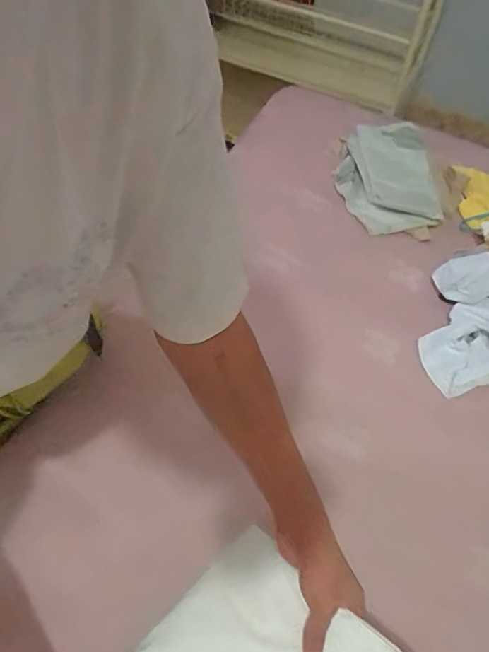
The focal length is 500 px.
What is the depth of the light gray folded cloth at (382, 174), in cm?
102.6
